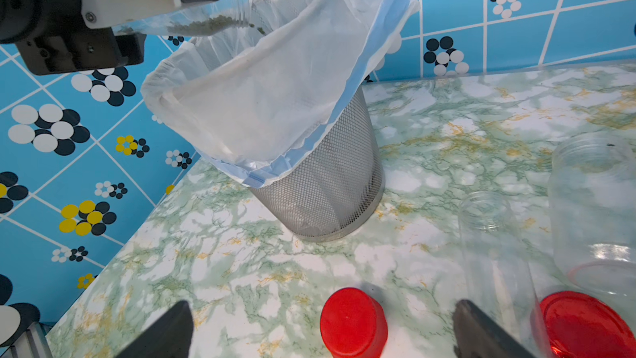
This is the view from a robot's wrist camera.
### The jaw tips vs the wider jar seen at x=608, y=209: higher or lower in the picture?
Lower

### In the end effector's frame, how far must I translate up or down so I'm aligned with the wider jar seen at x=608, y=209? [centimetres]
8.2 centimetres down

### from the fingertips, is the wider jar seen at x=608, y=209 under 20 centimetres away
No

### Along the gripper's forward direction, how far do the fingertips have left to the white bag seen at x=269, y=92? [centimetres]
15.5 centimetres

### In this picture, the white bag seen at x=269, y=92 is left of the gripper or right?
Left

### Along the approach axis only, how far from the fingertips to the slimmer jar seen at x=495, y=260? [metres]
0.160 metres

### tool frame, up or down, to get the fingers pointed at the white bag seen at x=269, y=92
Up

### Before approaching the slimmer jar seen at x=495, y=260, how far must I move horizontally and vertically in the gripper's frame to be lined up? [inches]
7.7 inches right / 5.3 inches down

